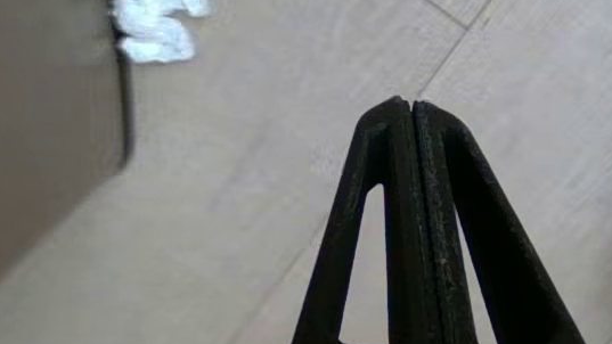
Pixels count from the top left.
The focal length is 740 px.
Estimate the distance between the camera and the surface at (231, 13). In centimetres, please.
In this image, the depth of the surface at (231, 13) is roughly 45.0 centimeters.
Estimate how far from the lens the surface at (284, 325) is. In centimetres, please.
The camera sees the surface at (284, 325) at a depth of 51.3 centimeters.
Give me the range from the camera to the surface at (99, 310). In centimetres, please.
From the viewpoint of this photo, the surface at (99, 310) is 52.2 centimeters away.
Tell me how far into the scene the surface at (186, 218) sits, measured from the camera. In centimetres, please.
Seen from the camera, the surface at (186, 218) lies at a depth of 49.5 centimeters.
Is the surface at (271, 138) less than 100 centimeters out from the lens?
Yes.
